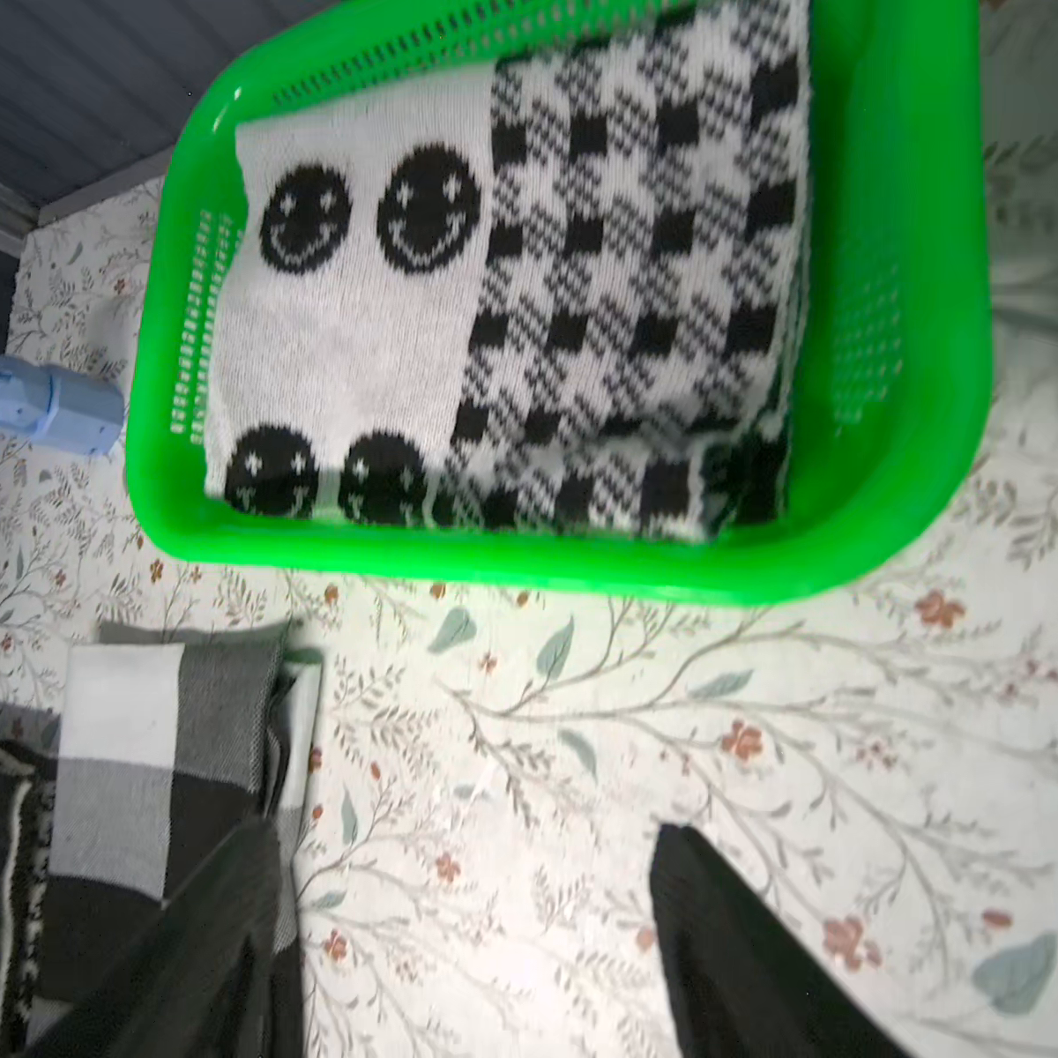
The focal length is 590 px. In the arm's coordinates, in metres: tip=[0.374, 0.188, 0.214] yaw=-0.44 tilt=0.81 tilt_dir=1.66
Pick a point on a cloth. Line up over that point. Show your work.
Cloth: at (510, 314)
Spot straight below the gripper: (686, 726)
Error right in the image: about -0.060 m
Error up in the image: about 0.181 m
Image right, in the arm's axes = (cos(yaw), sin(yaw)) = (cos(-0.44), sin(-0.44)) = (0.905, -0.426)
Image up, in the arm's axes = (-sin(yaw), cos(yaw)) = (0.426, 0.905)
Move = error right * image right + error up * image up = -0.060 * (0.905, -0.426) + 0.181 * (0.426, 0.905) = (0.023, 0.189) m
Target = tip + move = (0.374, 0.188) + (0.023, 0.189) = (0.397, 0.377) m
Distance to move = sqrt(0.023^2 + 0.189^2) = 0.190 m
Lined up before moving (within 0.02 m)? 0.190 >= 0.02, so no
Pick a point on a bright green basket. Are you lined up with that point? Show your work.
Bright green basket: at (893, 376)
Spot straight below the gripper: (686, 726)
Error right in the image: about 0.082 m
Error up in the image: about 0.109 m
Image right, in the arm's axes = (cos(yaw), sin(yaw)) = (cos(-0.44), sin(-0.44)) = (0.905, -0.426)
Image up, in the arm's axes = (-sin(yaw), cos(yaw)) = (0.426, 0.905)
Move = error right * image right + error up * image up = 0.082 * (0.905, -0.426) + 0.109 * (0.426, 0.905) = (0.121, 0.064) m
Target = tip + move = (0.374, 0.188) + (0.121, 0.064) = (0.495, 0.252) m
Distance to move = sqrt(0.121^2 + 0.064^2) = 0.137 m
Lined up (within 0.02 m)? 0.137 >= 0.02, so no
